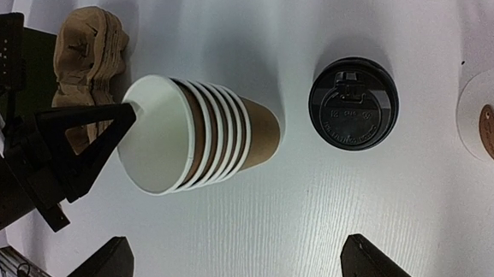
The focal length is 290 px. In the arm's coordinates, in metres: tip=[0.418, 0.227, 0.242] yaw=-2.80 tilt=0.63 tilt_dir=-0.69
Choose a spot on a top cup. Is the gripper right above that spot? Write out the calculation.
Top cup: at (155, 134)
Going straight down, the gripper lands at: (313, 164)
Error right in the image ≈ -0.109 m
Error up in the image ≈ 0.039 m
Image right, in the arm's axes = (cos(yaw), sin(yaw)) = (cos(-2.80), sin(-2.80)) = (-0.942, -0.335)
Image up, in the arm's axes = (-sin(yaw), cos(yaw)) = (0.335, -0.942)
Move = error right × image right + error up × image up = -0.109 × (-0.942, -0.335) + 0.039 × (0.335, -0.942) = (0.116, 0.000) m
Target = tip + move = (0.418, 0.227) + (0.116, 0.000) = (0.534, 0.227) m
Distance to move = √(0.116² + 0.000²) = 0.116 m
Lined up (within 0.02 m)? 0.116 ≥ 0.02, so no
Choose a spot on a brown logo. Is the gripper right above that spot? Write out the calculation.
Brown logo: at (489, 126)
Going straight down, the gripper lands at: (313, 164)
Error right in the image ≈ 0.168 m
Error up in the image ≈ 0.038 m
Image right, in the arm's axes = (cos(yaw), sin(yaw)) = (cos(-2.80), sin(-2.80)) = (-0.942, -0.335)
Image up, in the arm's axes = (-sin(yaw), cos(yaw)) = (0.335, -0.942)
Move = error right × image right + error up × image up = 0.168 × (-0.942, -0.335) + 0.038 × (0.335, -0.942) = (-0.146, -0.092) m
Target = tip + move = (0.418, 0.227) + (-0.146, -0.092) = (0.272, 0.135) m
Distance to move = √((-0.146)² + (-0.092)²) = 0.173 m
Lined up (within 0.02 m)? 0.173 ≥ 0.02, so no
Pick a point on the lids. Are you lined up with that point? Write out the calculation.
Lids: at (354, 109)
Going straight down, the gripper lands at: (313, 164)
Error right in the image ≈ 0.045 m
Error up in the image ≈ 0.058 m
Image right, in the arm's axes = (cos(yaw), sin(yaw)) = (cos(-2.80), sin(-2.80)) = (-0.942, -0.335)
Image up, in the arm's axes = (-sin(yaw), cos(yaw)) = (0.335, -0.942)
Move = error right × image right + error up × image up = 0.045 × (-0.942, -0.335) + 0.058 × (0.335, -0.942) = (-0.023, -0.070) m
Target = tip + move = (0.418, 0.227) + (-0.023, -0.070) = (0.395, 0.157) m
Distance to move = √((-0.023)² + (-0.070)²) = 0.074 m
Lined up (within 0.02 m)? 0.074 ≥ 0.02, so no
